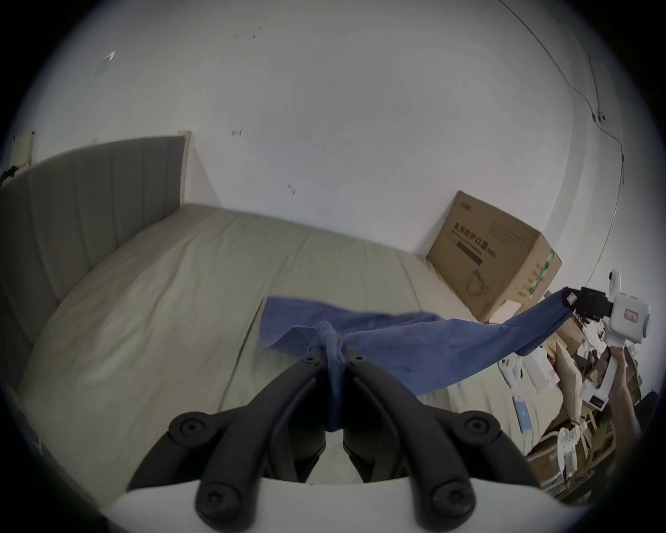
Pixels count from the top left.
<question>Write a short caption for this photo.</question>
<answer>Two grippers stretching blue fabric over a bed</answer>
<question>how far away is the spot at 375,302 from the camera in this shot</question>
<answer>About 61.0 centimetres.</answer>
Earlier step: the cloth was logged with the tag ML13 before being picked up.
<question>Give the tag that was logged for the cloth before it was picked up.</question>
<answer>ML13</answer>
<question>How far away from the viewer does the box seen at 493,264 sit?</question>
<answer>About 72.6 centimetres.</answer>
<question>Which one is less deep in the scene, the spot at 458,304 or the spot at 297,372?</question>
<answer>The spot at 297,372.</answer>
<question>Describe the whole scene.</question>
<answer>A black-fingered gripper in the foreground holds a piece of blue fabric above a bed with a pale cover and a grey padded headboard. A second, hand-held white and black gripper holds the fabric's other end at the right. A cardboard box sits on the bed against a plain white wall, with assorted clutter at the right.</answer>
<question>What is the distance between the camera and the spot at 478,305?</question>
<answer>About 76.2 centimetres.</answer>
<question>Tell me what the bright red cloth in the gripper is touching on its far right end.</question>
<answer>The cloth is blue, not red; its right end is held by another gripper.</answer>
